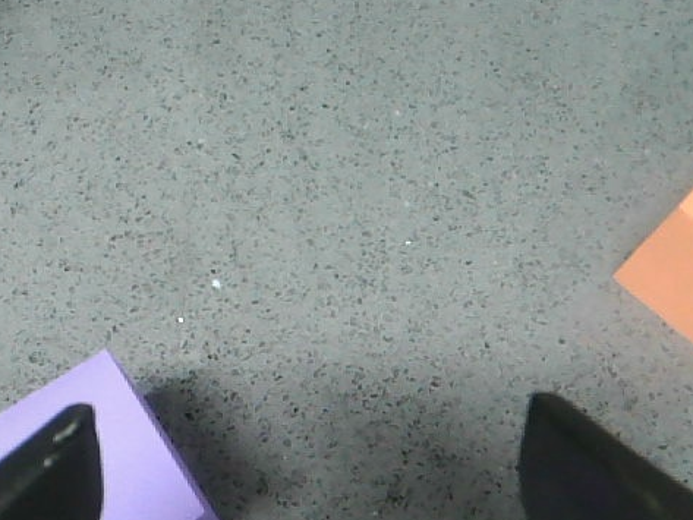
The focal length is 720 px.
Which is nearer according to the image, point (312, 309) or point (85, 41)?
point (312, 309)

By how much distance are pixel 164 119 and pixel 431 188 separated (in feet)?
0.415

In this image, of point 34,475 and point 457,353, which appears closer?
point 34,475

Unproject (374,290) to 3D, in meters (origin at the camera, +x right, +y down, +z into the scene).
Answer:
(0.012, 0.013, 0.302)

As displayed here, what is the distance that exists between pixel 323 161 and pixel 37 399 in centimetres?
16.3

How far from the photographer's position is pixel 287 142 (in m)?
0.329

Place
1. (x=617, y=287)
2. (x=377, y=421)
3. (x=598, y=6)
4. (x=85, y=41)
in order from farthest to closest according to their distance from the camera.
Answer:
1. (x=598, y=6)
2. (x=85, y=41)
3. (x=617, y=287)
4. (x=377, y=421)

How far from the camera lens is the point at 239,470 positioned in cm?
26.8

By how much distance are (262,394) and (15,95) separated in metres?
0.183

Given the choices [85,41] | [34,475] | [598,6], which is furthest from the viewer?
[598,6]

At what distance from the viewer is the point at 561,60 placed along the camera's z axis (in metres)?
0.360

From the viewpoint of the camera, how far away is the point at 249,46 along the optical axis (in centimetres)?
35.0

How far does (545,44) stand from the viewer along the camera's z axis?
364 mm

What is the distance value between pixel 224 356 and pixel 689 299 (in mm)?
181

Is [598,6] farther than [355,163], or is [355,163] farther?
[598,6]

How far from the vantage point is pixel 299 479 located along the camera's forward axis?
26.9 centimetres

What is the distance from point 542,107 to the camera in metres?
0.347

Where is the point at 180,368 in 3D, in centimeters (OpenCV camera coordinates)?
(-6.5, 4.3, 28.2)

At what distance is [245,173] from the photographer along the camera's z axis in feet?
1.052

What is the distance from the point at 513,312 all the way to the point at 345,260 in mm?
73

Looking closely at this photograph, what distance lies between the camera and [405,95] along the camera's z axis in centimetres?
34.5

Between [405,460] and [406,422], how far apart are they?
0.014m

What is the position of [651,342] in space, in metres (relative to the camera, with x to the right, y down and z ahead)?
(0.123, 0.033, 0.302)
